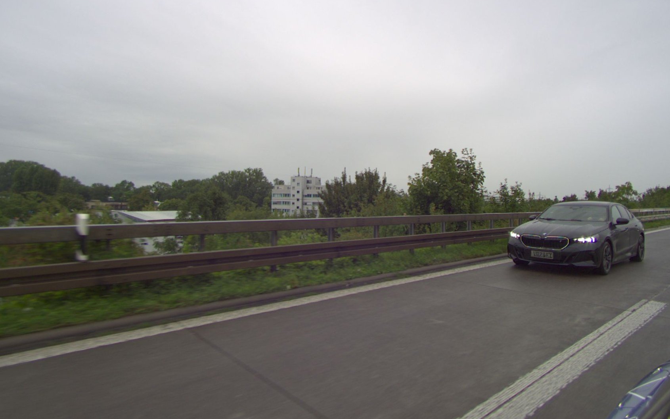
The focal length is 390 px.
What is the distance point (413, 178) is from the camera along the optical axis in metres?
19.4

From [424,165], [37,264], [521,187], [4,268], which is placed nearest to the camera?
[4,268]

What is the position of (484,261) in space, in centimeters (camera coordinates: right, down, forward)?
(370, 123, 986)

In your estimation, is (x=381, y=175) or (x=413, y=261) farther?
(x=381, y=175)

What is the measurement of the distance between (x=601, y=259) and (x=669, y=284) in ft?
3.58

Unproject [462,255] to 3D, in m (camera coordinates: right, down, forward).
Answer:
(3.20, 1.11, 10.04)

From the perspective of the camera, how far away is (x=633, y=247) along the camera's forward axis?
9803 millimetres

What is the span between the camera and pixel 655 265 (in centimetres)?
936

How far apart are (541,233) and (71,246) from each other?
8.70 m

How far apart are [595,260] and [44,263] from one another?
9473 mm

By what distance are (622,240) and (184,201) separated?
71.9ft

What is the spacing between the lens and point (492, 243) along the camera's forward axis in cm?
1182

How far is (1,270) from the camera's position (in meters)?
4.20

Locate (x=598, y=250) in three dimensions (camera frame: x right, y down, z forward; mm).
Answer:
(5306, 799, 8103)

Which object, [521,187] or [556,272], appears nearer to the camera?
[556,272]

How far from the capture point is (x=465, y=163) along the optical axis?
1993 centimetres

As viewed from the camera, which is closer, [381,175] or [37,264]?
[37,264]

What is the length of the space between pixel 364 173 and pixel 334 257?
55.6 feet

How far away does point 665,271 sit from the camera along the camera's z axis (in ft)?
27.9

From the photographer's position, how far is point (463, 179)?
1913 cm

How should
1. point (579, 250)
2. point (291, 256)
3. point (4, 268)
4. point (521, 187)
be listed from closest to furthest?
point (4, 268) < point (291, 256) < point (579, 250) < point (521, 187)

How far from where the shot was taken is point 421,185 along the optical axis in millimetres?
18374

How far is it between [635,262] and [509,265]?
127 inches
